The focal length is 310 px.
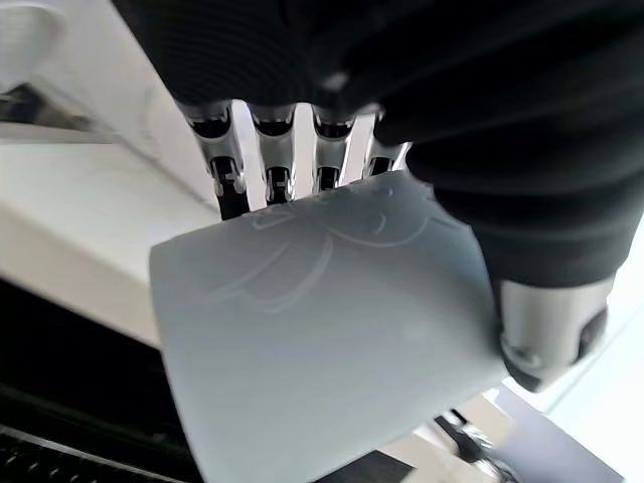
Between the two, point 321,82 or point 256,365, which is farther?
point 256,365

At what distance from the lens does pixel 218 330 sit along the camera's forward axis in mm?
86

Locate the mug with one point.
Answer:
[322, 332]

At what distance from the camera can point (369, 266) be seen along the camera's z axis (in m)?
0.095

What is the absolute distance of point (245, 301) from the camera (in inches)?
3.53

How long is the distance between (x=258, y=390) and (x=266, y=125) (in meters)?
0.093

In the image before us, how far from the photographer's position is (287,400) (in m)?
0.085

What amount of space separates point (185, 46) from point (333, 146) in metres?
0.086

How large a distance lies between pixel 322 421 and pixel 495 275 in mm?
60

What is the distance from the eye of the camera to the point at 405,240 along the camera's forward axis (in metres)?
0.099

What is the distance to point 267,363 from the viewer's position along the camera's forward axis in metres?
0.085

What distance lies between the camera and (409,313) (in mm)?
92

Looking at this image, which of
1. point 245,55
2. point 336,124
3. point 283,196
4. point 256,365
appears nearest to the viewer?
point 245,55

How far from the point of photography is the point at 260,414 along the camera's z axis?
8.3 centimetres

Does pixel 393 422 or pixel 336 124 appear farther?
pixel 336 124

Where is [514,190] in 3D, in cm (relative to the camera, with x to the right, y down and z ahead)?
(3.5, -1.3, 6.0)

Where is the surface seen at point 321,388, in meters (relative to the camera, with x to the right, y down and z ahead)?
(-0.002, 0.036, 0.087)

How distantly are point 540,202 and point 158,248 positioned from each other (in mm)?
102
